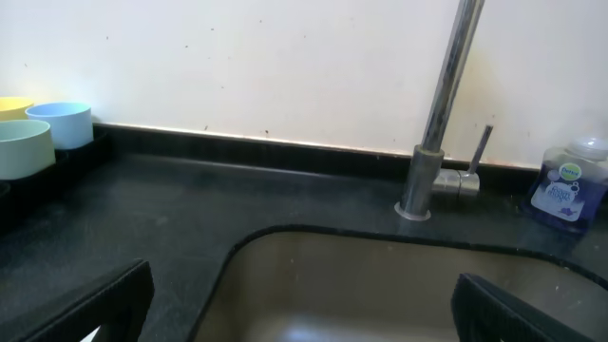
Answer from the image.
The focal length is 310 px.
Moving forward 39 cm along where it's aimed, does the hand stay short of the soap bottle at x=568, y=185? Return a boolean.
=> false
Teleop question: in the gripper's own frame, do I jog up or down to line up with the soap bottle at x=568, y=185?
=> down
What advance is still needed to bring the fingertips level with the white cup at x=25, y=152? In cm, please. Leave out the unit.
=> 25
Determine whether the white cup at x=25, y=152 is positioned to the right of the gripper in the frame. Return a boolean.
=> false
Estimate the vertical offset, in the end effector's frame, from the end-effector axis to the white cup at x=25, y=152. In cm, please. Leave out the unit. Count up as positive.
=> -7
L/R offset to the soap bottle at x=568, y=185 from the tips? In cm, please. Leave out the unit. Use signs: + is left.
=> -32
